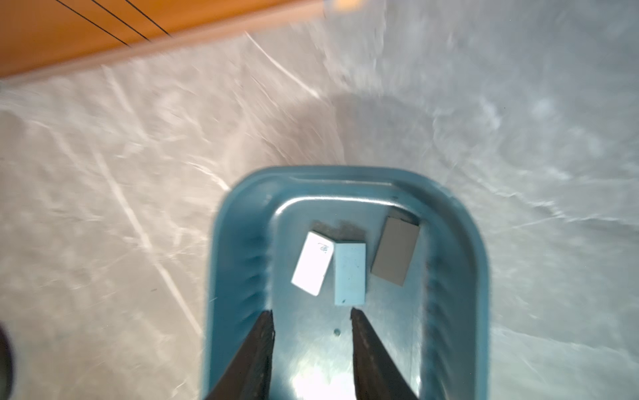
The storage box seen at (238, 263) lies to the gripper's left.
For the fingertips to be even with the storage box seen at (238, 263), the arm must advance 73 mm.
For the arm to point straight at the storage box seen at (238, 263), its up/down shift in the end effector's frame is 35 mm down.
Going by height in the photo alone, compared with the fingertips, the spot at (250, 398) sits lower.
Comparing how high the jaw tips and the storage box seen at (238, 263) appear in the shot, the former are lower.
